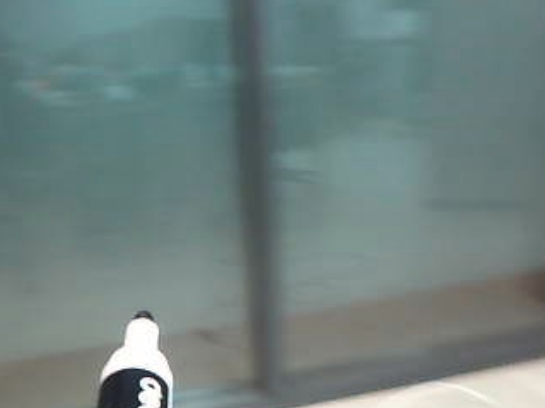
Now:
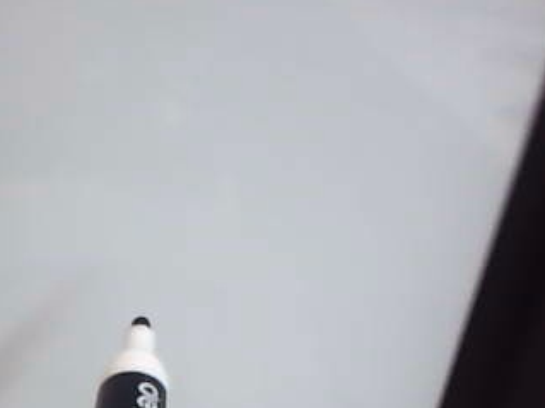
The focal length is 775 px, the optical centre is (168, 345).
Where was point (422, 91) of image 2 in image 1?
out of view
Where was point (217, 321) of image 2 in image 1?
out of view
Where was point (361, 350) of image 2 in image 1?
out of view
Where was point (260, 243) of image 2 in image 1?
out of view
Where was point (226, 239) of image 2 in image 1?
out of view
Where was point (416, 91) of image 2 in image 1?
out of view
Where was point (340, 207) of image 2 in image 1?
out of view
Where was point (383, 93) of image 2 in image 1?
out of view
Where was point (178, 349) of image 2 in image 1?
out of view
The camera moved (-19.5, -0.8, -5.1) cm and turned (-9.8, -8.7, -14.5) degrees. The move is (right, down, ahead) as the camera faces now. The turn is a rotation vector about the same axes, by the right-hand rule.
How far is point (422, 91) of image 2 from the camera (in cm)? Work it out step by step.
Match in image 1: out of view, so can't triangulate
Depth ≈ 22.8 cm
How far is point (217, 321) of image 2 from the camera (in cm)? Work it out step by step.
Match in image 1: out of view, so can't triangulate
Depth ≈ 27.1 cm
